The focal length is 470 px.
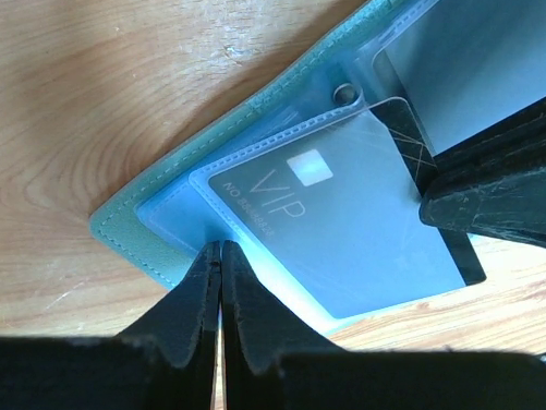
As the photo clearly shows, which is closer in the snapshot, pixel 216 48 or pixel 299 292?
pixel 216 48

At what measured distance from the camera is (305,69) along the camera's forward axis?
126mm

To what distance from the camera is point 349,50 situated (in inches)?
4.89

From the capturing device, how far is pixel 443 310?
229 mm

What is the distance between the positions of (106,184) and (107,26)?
0.043 meters

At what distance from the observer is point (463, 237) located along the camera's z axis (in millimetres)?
139

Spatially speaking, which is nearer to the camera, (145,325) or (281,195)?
(145,325)

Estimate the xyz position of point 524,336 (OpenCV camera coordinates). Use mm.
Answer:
(137, 72, 275)

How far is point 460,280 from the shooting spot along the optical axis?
0.151 metres

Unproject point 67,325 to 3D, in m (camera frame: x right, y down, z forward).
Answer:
(-0.069, 0.040, 0.151)

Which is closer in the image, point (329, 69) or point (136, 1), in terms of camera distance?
point (136, 1)

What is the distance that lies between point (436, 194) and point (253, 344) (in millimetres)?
67

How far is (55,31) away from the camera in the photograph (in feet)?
0.331

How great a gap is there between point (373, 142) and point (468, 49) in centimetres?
4.2

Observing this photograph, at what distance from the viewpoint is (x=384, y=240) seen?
0.139 m

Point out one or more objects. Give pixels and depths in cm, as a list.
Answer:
- card [319, 222]: 13.6 cm

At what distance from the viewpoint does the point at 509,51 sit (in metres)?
0.137

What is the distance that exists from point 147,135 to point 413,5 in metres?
0.077
